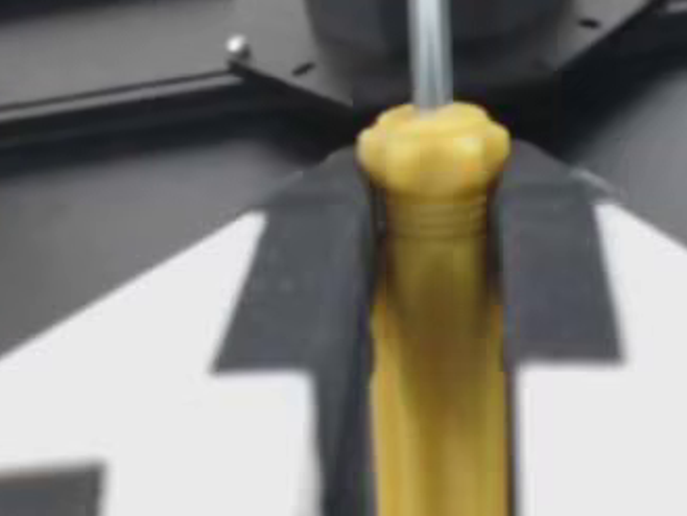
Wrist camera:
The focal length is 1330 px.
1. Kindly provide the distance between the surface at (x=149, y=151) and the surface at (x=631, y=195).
~0.222 meters
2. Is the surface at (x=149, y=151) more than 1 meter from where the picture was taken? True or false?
false
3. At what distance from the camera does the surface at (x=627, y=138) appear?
~0.542 meters
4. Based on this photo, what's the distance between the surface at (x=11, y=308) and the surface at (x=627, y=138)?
~0.256 meters
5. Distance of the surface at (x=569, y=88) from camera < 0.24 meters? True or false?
false
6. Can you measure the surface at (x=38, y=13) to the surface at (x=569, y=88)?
~0.322 meters
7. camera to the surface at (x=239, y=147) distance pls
~0.595 meters
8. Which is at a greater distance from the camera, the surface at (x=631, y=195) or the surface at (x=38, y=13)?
the surface at (x=38, y=13)
